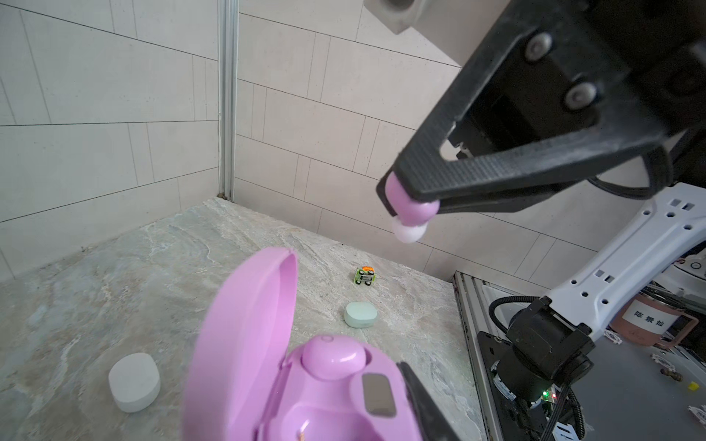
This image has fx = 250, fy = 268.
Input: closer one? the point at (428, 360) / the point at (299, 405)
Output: the point at (299, 405)
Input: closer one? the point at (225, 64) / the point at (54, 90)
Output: the point at (54, 90)
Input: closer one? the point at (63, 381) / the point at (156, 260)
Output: the point at (63, 381)
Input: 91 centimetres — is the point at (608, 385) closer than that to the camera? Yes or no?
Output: yes
